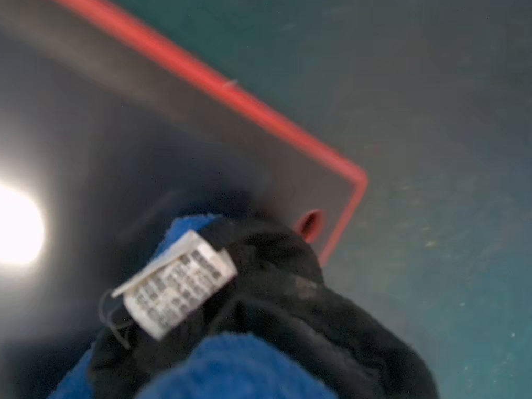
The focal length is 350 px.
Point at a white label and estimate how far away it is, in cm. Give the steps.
Location: (187, 274)
Opposite edges: (156, 258), (197, 307)
Size in pixels = √((197 − 156)² + (307 − 258)²) = 64 px
Actual size ≈ 1.2 cm
Depth = focal length × actual size ÷ size in pixels = 350 × 1.2 ÷ 64 = 6.6 cm
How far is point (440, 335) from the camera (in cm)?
14.2
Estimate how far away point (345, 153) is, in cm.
10.4
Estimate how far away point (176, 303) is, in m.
0.070
